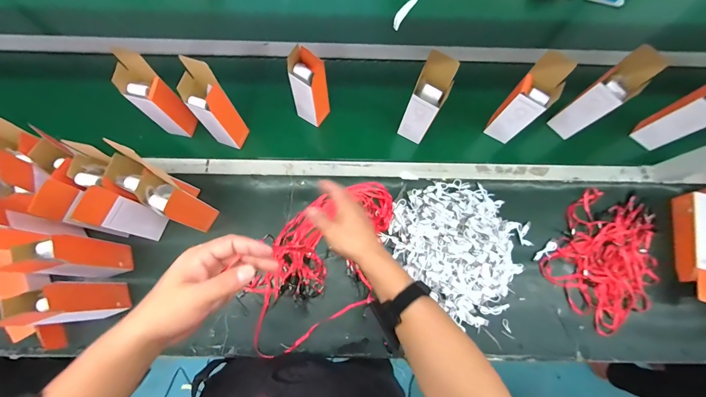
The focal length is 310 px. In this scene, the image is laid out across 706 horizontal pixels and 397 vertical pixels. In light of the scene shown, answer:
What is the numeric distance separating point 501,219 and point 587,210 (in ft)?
0.734

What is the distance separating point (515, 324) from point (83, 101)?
133.7cm

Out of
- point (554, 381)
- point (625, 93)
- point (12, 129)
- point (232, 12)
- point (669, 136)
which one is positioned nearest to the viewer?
point (12, 129)

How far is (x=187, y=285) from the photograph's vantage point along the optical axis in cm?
30.6

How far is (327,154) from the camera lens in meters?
0.816

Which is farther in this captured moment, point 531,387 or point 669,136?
point 531,387

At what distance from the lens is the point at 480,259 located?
68.3 cm

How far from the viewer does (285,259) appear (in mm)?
717

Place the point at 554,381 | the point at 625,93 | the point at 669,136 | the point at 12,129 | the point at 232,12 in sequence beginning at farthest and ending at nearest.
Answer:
the point at 554,381, the point at 232,12, the point at 669,136, the point at 625,93, the point at 12,129

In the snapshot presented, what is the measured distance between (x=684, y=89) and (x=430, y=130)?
0.591m

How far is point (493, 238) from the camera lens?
70.8cm

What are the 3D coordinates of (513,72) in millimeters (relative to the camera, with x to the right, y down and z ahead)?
(420, -331, 826)

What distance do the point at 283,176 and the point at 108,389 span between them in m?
0.537

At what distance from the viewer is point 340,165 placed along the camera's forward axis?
0.789 m

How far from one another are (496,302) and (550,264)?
0.164 meters

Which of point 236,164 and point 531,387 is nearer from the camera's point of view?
point 236,164

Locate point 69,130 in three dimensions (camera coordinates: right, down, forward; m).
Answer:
(-0.928, -0.223, 1.029)

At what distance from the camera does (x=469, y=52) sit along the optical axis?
86.4 cm

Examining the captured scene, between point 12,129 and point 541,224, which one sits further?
point 541,224

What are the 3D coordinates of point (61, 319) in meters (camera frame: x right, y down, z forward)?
(-0.574, 0.239, 0.621)

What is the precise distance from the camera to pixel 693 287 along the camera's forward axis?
2.267ft

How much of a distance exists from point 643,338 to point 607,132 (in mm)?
535

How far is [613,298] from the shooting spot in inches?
27.86
